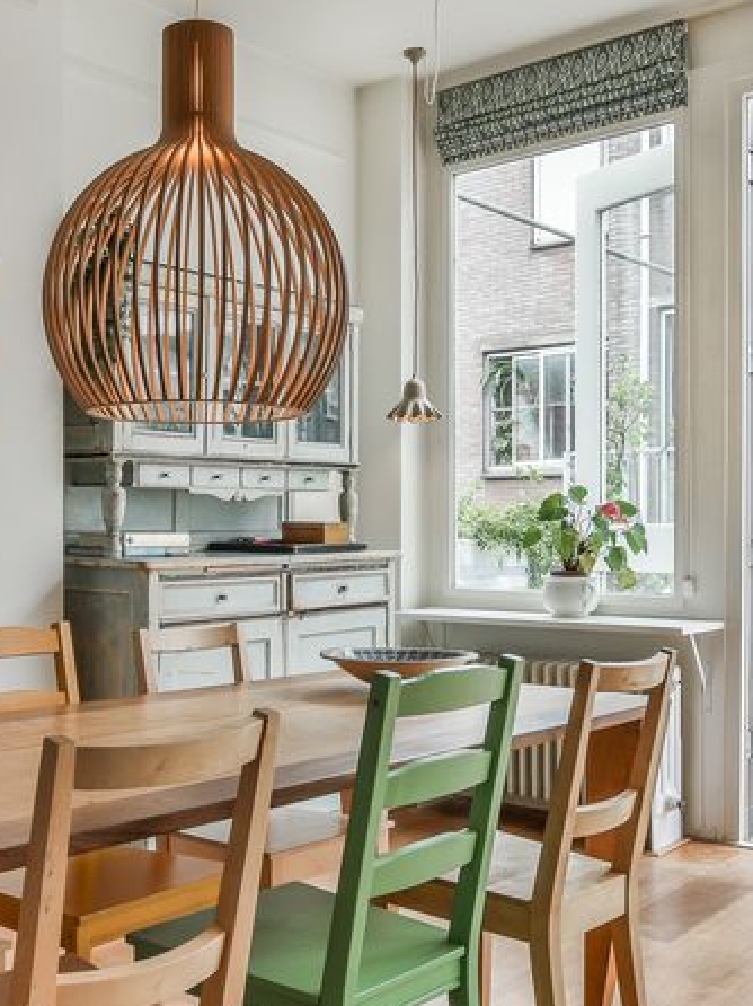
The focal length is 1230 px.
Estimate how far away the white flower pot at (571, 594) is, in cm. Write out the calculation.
Edge pixels: (542, 594), (599, 594)
Actual size ~ 21.3 cm
Size in the image = 599 - 542 = 57 px
Depth = focal length * actual size / size in the image = 1230 * 21.3 / 57 = 459.6 cm
